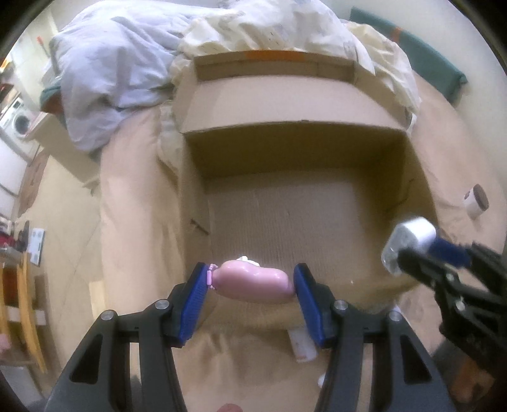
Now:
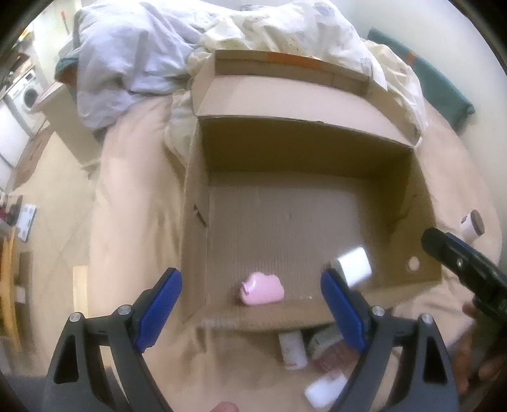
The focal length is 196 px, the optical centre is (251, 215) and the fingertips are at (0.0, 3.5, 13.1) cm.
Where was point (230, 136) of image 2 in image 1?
[218, 146]
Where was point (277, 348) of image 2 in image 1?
[288, 343]
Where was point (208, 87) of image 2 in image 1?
[191, 98]
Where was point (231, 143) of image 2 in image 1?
[220, 152]
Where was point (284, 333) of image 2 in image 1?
[292, 328]
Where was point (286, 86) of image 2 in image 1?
[270, 84]
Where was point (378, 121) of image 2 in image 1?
[367, 108]
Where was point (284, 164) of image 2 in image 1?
[277, 163]
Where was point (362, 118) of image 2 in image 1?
[350, 107]
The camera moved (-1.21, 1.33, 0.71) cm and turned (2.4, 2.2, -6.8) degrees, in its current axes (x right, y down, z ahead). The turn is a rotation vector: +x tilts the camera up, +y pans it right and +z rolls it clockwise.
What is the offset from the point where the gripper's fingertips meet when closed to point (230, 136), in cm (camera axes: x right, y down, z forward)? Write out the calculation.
Same point in image 1: (218, 146)
Lens distortion: small
Without the rotation = (218, 146) rotated by (-2.4, -2.2, 6.8) degrees = (219, 151)
Shift in y = 151 - 136 = 15 px
Pixels from centre = 151 - 215 = -64 px
Depth = (focal length × move down - pixels from centre × move ahead) / shift = (196 × 1.33 - (-64) × 0.71) / 15 = (260.68 - (-45.44)) / 15 = 306.12 / 15 = 20.4 cm
Right of the camera ≈ -2.3 cm
Down from the camera ≈ -8.7 cm
From the fingertips = (right, down, depth) - fingertips = (-2.3, -8.7, 20.4) - (0.0, 3.5, 13.1) = (-2.3, -12.2, 7.3) cm
If I closed now, would that point be between the fingertips? no
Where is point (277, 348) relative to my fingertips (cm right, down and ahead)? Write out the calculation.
Same point in image 1: (288, 343)
Lens distortion: too large to triangulate
Estimated depth ≈ 18.8 cm
Right of the camera ≈ 3.0 cm
Down from the camera ≈ 15.4 cm
From the fingertips = (right, down, depth) - fingertips = (3.0, 15.4, 18.8) - (0.0, 3.5, 13.1) = (3.0, 11.9, 5.7) cm
If I closed now, would that point be between the fingertips? no
